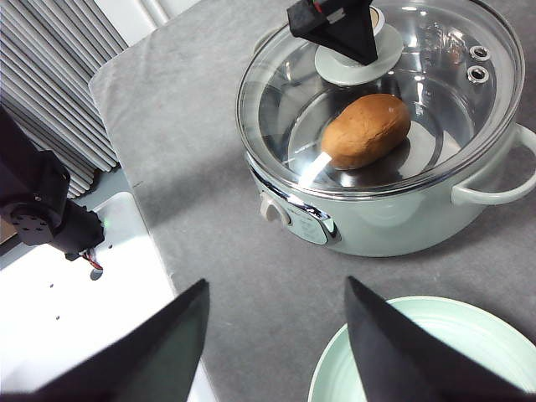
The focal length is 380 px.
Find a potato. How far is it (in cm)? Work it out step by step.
Pixel: (366, 129)
Edge pixels: (330, 155), (404, 105)
Size in pixels = √((404 - 330)² + (155 - 105)²) = 89 px
Actual size ≈ 8.4 cm
Depth = focal length · actual size / size in pixels = 380 · 8.4 / 89 = 35.9 cm
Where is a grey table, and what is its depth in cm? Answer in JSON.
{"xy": [193, 150], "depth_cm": 55.3}
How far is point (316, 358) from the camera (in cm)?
36.5
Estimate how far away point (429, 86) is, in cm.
39.3
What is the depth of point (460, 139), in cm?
37.6
